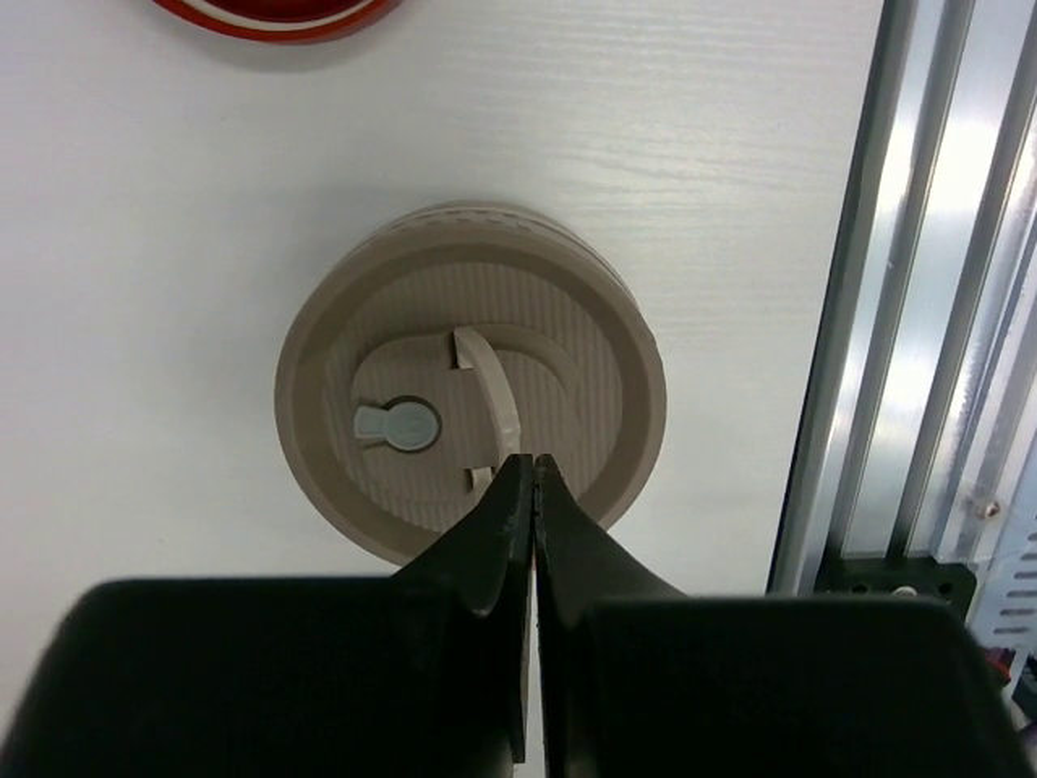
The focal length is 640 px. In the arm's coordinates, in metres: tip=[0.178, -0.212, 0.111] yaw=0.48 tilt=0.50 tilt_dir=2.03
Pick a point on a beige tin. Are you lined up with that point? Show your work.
Beige tin: at (600, 440)
Going straight down, the gripper lands at: (530, 408)
Error right in the picture ≈ 0.022 m
Error up in the picture ≈ -0.012 m
Picture right, in the arm's axes = (cos(yaw), sin(yaw)) = (cos(0.48), sin(0.48)) = (0.887, 0.462)
Picture up, in the arm's axes = (-sin(yaw), cos(yaw)) = (-0.462, 0.887)
Move = error right × picture right + error up × picture up = 0.022 × (0.887, 0.462) + (-0.012) × (-0.462, 0.887) = (0.025, 0.000) m
Goal = tip + move = (0.178, -0.212) + (0.025, 0.000) = (0.203, -0.212) m
Distance to move = √(0.025² + 0.000²) = 0.025 m
Lined up (within 0.02 m)? 0.025 ≥ 0.02, so no
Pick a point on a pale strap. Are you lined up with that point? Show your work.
Pale strap: at (490, 391)
Going straight down, the gripper lands at: (530, 408)
Error right in the picture ≈ -0.011 m
Error up in the picture ≈ 0.010 m
Picture right, in the arm's axes = (cos(yaw), sin(yaw)) = (cos(0.48), sin(0.48)) = (0.887, 0.462)
Picture up, in the arm's axes = (-sin(yaw), cos(yaw)) = (-0.462, 0.887)
Move = error right × picture right + error up × picture up = -0.011 × (0.887, 0.462) + 0.010 × (-0.462, 0.887) = (-0.014, 0.004) m
Goal = tip + move = (0.178, -0.212) + (-0.014, 0.004) = (0.164, -0.208) m
Distance to move = √((-0.014)² + 0.004²) = 0.015 m
Lined up (within 0.02 m)? 0.015 < 0.02, so yes
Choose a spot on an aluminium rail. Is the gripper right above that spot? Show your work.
Aluminium rail: at (924, 324)
Going straight down, the gripper lands at: (530, 408)
Error right in the picture ≈ 0.154 m
Error up in the picture ≈ 0.006 m
Picture right, in the arm's axes = (cos(yaw), sin(yaw)) = (cos(0.48), sin(0.48)) = (0.887, 0.462)
Picture up, in the arm's axes = (-sin(yaw), cos(yaw)) = (-0.462, 0.887)
Move = error right × picture right + error up × picture up = 0.154 × (0.887, 0.462) + 0.006 × (-0.462, 0.887) = (0.134, 0.076) m
Goal = tip + move = (0.178, -0.212) + (0.134, 0.076) = (0.312, -0.136) m
Distance to move = √(0.134² + 0.076²) = 0.154 m
Lined up (within 0.02 m)? 0.154 ≥ 0.02, so no
